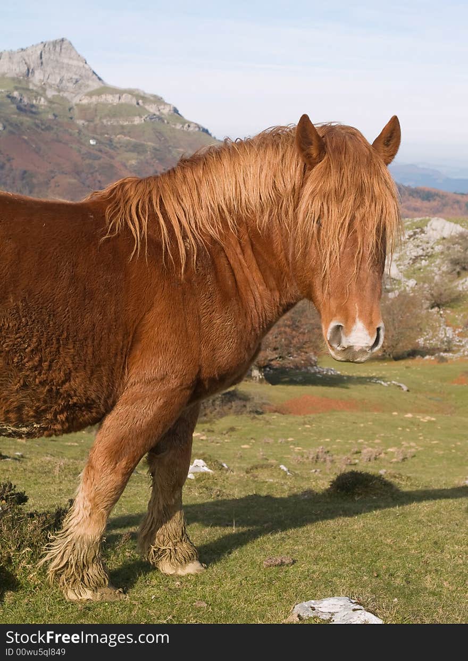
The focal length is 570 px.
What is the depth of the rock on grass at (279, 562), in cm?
530.1
